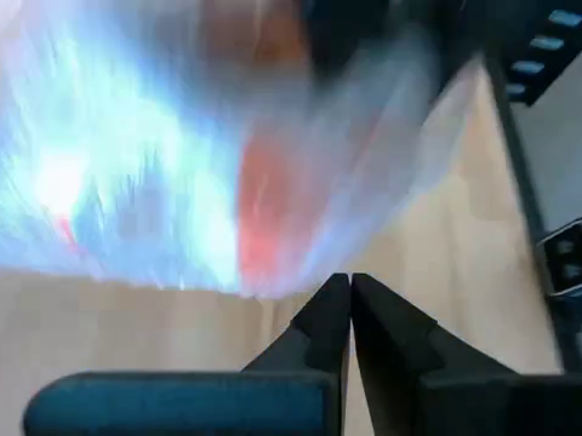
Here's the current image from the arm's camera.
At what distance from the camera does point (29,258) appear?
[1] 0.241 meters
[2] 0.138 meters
[1]
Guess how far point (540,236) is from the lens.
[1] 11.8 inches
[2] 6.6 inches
[1]
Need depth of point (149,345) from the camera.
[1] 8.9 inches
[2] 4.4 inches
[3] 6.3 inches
[1]
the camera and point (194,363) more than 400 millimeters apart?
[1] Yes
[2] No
[2]
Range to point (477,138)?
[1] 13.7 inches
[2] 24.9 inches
[1]
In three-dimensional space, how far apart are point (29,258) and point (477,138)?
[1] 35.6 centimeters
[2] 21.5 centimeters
[1]
